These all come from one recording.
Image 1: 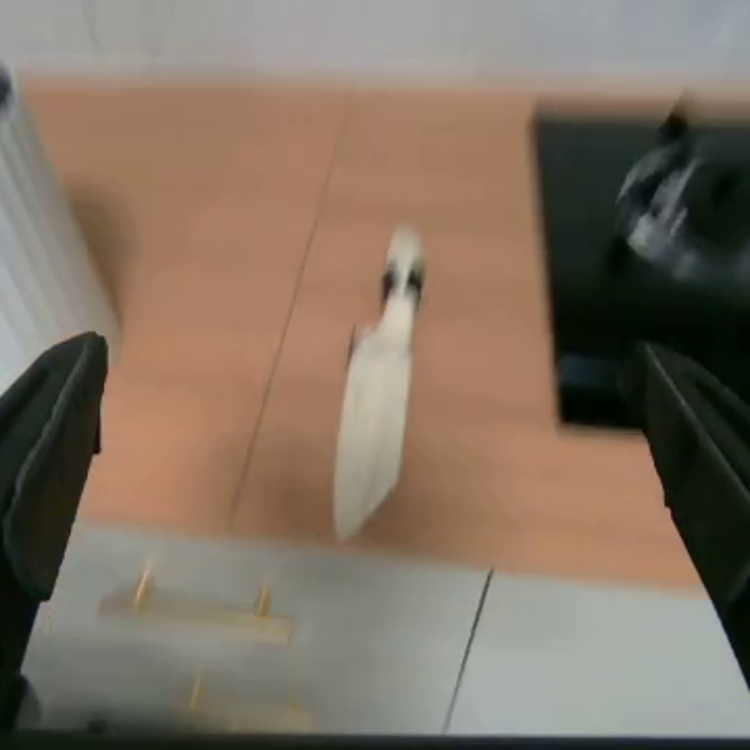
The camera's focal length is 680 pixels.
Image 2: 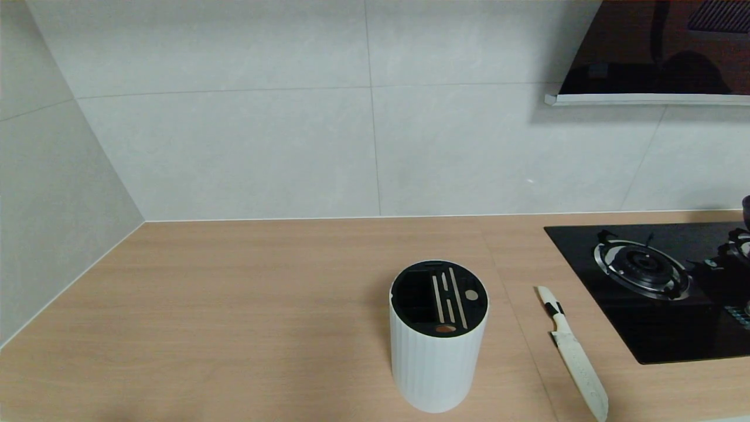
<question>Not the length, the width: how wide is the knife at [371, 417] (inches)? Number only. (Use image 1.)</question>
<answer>1.7</answer>
